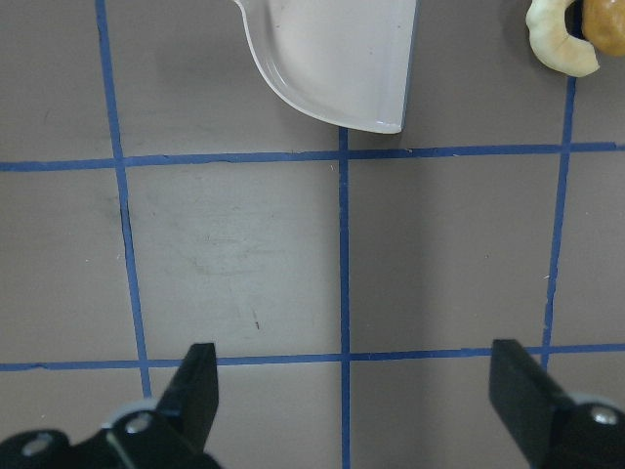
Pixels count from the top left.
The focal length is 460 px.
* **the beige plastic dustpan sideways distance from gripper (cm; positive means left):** 0.6
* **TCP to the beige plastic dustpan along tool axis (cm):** 34.0
